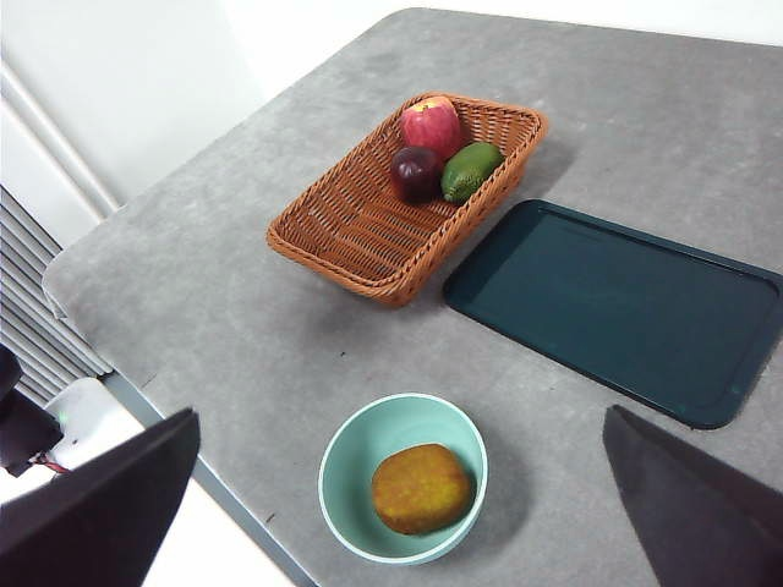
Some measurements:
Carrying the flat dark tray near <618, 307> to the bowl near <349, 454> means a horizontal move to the left in the frame.
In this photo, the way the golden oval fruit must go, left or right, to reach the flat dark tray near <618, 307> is right.
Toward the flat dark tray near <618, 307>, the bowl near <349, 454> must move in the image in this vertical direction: up.
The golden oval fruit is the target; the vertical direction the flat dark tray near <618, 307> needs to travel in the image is down.
